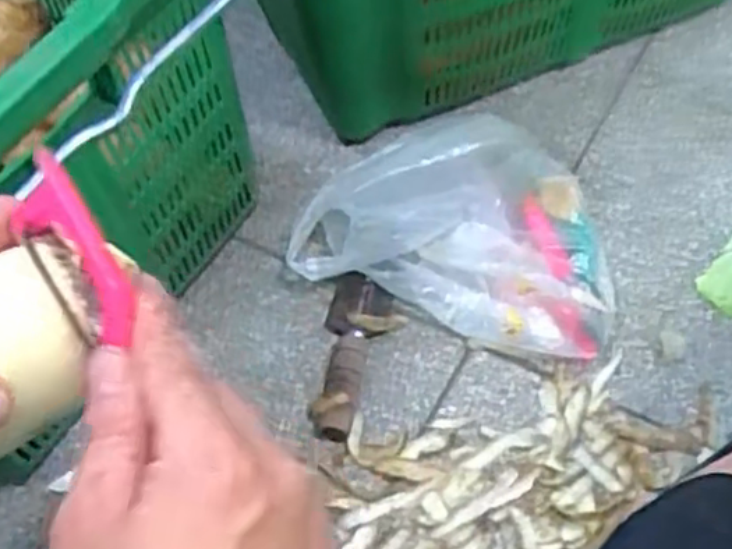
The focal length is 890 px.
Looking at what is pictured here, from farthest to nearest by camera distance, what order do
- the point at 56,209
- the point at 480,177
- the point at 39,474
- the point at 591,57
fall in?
1. the point at 591,57
2. the point at 480,177
3. the point at 39,474
4. the point at 56,209

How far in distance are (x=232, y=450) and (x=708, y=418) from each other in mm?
609

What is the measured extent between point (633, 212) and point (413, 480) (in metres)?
0.374

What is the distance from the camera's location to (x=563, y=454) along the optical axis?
0.765 meters

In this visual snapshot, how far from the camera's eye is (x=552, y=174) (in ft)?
2.997

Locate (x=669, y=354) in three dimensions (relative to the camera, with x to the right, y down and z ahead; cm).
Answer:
(28.9, 7.6, 81.6)

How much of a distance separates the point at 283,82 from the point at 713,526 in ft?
2.339

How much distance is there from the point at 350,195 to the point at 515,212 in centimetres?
17.1

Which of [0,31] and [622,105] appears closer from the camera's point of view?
[0,31]

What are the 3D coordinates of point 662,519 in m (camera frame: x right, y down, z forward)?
(0.221, 0.182, 0.633)

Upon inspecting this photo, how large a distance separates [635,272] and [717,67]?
29.6cm

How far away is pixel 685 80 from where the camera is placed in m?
0.993

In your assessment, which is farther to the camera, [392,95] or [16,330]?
[392,95]

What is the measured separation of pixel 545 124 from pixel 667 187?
0.492 feet

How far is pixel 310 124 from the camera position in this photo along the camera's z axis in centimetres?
101.6

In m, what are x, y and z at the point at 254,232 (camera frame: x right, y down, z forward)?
(-0.115, -0.044, 0.950)

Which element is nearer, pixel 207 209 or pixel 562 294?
pixel 562 294

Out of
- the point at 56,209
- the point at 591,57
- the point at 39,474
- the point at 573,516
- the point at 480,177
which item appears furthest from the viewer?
the point at 591,57

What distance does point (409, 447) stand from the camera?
789 millimetres

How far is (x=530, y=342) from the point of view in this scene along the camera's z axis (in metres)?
0.801

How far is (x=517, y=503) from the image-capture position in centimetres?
74.7

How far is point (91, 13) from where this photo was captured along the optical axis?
1.962ft

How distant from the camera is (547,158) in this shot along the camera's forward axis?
36.01 inches
